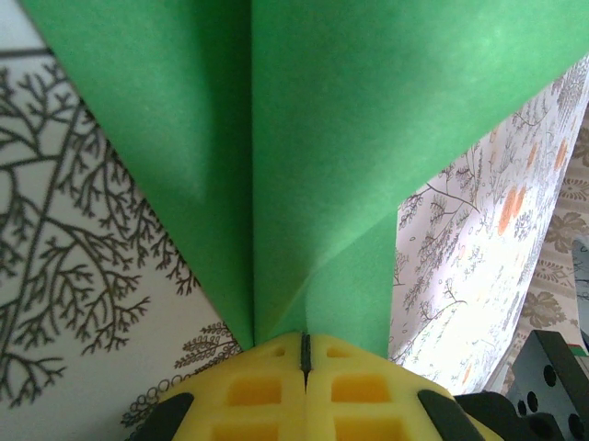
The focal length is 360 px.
What's the left-right and up-down distance between where the gripper is pointing and the green wings at pixel (368, 138), in inches? -> 0.4 in to the right and 2.3 in up.
Depth to the green wings at pixel (368, 138), please. I need it in inches. -> 2.2 in.
